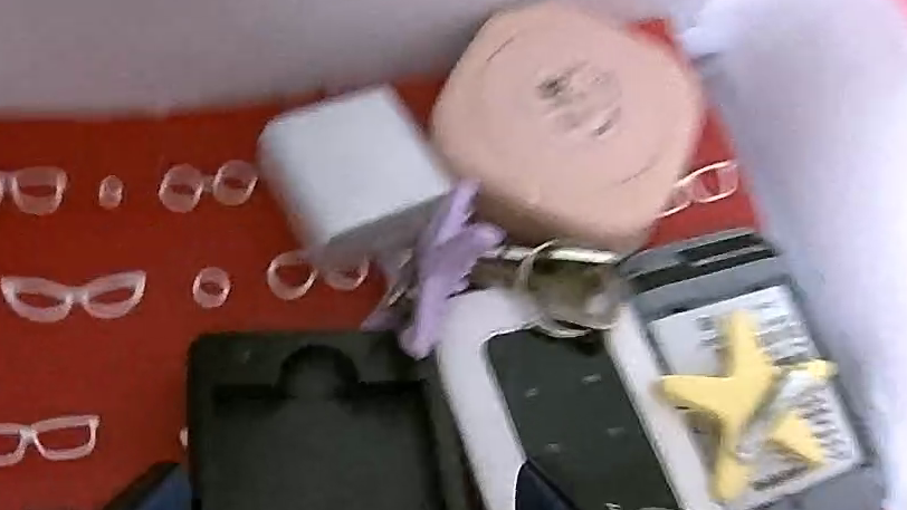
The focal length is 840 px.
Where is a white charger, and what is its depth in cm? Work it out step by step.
Pixel: (357, 179)
Endpoints: (316, 103), (398, 252)
Apparent span = √((398 - 316)² + (252 - 103)²) = 170 px
Actual span ≈ 5.0 cm
Depth = focal length · actual span / apparent span = 840 · 5.0 / 170 = 24.7 cm
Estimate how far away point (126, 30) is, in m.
0.212
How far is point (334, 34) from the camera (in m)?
0.238
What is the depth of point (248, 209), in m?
0.242
